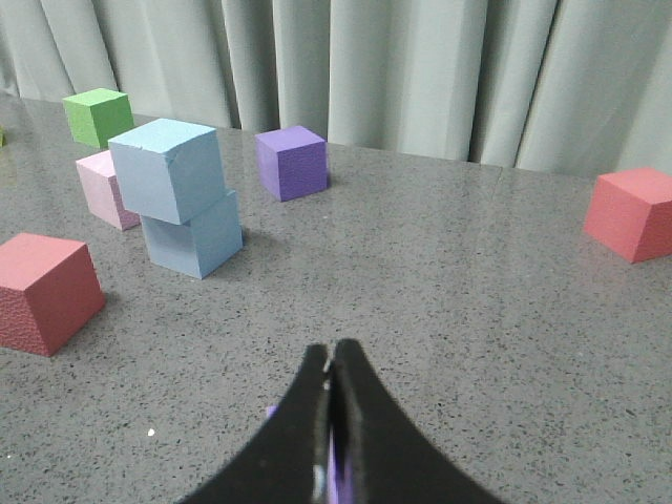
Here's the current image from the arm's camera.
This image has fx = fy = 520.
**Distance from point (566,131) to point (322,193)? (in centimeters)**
approx. 29.6 cm

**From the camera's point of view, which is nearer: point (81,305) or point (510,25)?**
point (81,305)

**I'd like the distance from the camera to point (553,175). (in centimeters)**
approx. 62.1 cm

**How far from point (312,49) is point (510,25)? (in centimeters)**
approx. 26.3 cm

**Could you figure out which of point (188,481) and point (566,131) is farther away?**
point (566,131)

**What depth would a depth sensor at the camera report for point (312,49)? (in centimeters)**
approx. 71.1 cm

